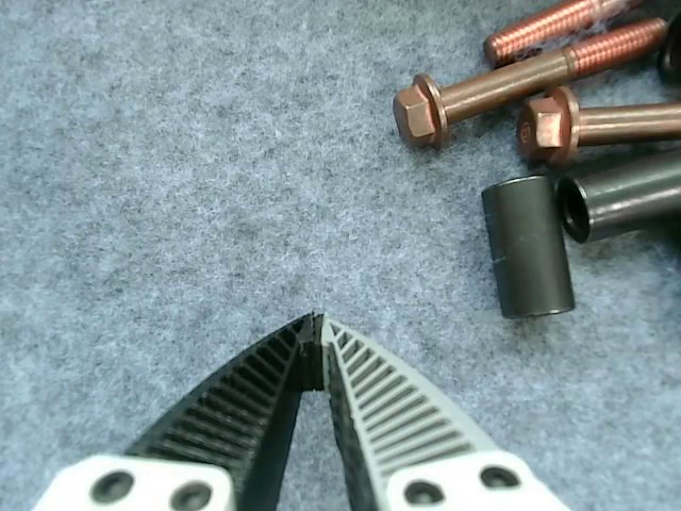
Determine whether the surface at (369,325) is positioned at a distance of less than 3 in from the camera.

no

What's the z-distance of the surface at (582,324) from the camera? Round it.

5 in

Estimate the true distance between the surface at (582,324) and the surface at (151,109). Round it.

5 in

If I'm looking through this camera, how far away is the surface at (665,116)? Round it.

4 in

How far apart are the surface at (636,405) and the surface at (371,201) in real space, point to point? Round it.

3 in

